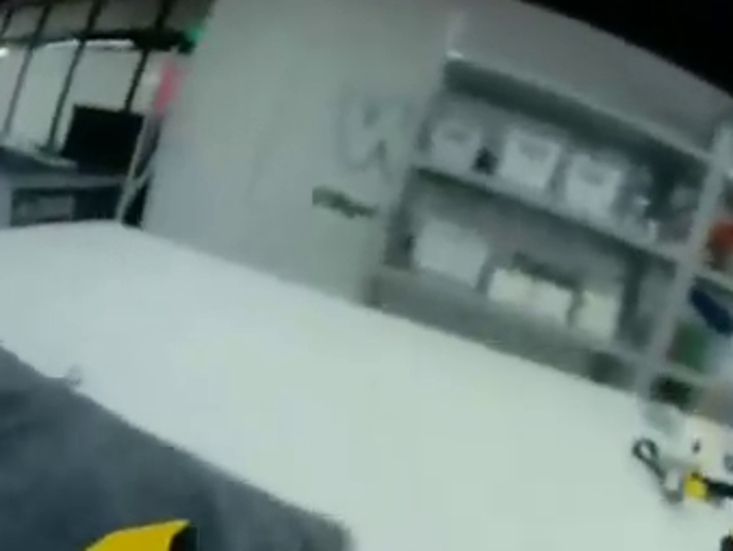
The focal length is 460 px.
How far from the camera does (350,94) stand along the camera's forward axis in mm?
2764

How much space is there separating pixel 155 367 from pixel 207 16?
3.976 m

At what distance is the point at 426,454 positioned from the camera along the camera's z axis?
1.693ft

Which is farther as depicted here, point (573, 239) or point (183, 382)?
point (573, 239)

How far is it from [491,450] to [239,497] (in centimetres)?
35.6

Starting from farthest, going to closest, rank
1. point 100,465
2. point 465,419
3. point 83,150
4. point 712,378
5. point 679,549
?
1. point 83,150
2. point 712,378
3. point 465,419
4. point 679,549
5. point 100,465

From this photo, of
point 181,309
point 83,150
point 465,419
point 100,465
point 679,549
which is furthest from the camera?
point 83,150

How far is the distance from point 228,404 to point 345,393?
0.178 m

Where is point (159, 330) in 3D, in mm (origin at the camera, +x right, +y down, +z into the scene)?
(-312, 74, 640)

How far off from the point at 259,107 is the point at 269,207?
0.672 metres

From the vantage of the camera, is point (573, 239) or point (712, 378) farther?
point (573, 239)

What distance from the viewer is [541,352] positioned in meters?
2.603

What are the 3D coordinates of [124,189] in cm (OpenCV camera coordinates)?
(-161.5, -59.6, 274.2)

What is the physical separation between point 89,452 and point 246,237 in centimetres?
270.8

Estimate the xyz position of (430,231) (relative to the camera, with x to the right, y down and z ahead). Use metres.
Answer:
(0.327, -0.231, 2.372)

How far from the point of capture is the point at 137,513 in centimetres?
28.8

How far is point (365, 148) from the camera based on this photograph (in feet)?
9.117

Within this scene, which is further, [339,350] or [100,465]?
[339,350]

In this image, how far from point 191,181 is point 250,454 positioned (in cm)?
287.1

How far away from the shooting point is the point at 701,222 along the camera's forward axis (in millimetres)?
1830

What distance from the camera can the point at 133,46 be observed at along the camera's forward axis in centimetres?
359.6

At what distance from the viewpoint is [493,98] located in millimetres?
2498

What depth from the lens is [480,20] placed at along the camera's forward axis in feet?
8.470
